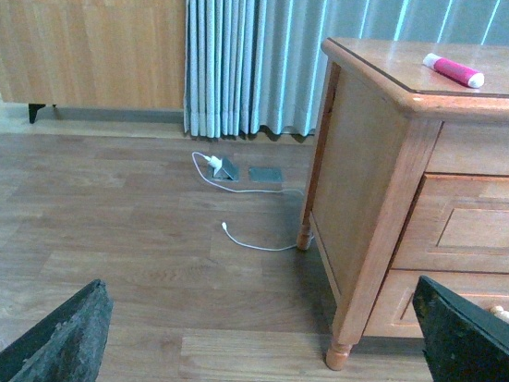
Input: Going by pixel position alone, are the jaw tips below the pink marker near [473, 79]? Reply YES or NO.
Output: YES.
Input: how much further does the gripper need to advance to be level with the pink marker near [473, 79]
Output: 34.9 cm.
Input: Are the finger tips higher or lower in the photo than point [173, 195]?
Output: Lower.
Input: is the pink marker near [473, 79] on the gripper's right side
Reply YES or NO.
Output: YES.
